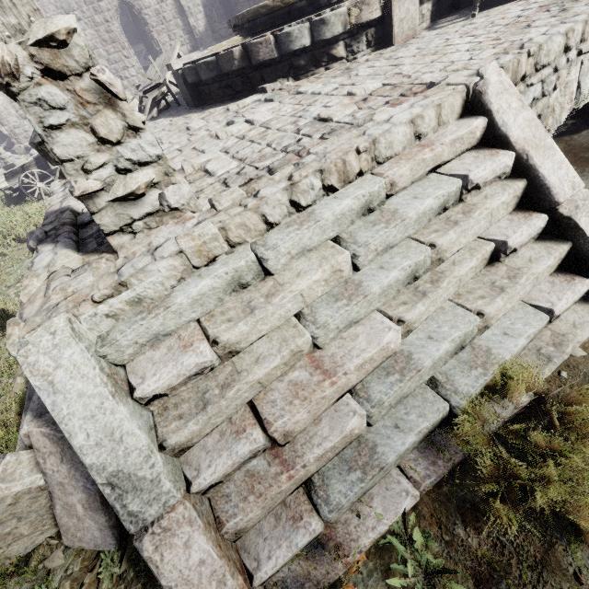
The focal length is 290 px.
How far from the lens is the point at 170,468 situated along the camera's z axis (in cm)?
167

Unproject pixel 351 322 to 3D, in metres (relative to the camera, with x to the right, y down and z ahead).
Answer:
(0.40, 0.20, 2.10)

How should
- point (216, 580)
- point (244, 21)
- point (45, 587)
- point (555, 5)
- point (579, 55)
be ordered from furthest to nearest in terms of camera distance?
point (244, 21) → point (555, 5) → point (579, 55) → point (45, 587) → point (216, 580)

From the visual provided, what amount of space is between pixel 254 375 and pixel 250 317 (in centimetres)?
36

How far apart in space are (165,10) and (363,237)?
27.8 metres

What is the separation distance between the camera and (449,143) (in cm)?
232

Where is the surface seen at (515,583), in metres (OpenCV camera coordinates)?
(1.19, 1.56, 1.59)

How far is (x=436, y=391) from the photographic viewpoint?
2174mm

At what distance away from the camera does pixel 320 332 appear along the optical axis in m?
1.96

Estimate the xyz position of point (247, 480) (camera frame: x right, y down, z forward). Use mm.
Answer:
(-297, 1166, 1843)

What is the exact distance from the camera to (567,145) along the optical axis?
13.8 ft

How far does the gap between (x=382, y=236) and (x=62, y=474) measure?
9.33ft

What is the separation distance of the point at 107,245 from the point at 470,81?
10.6ft

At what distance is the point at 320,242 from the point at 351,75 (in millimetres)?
3599

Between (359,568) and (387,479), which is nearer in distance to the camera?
(359,568)

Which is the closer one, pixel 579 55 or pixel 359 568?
pixel 359 568

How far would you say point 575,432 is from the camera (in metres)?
1.85

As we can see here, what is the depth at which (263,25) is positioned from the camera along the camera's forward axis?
5.93m

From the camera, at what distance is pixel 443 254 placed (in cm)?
227

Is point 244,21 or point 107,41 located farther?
point 107,41

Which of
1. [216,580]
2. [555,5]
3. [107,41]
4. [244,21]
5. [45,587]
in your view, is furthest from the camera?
[107,41]

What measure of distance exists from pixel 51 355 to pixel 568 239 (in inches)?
148

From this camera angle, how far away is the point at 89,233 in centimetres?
274
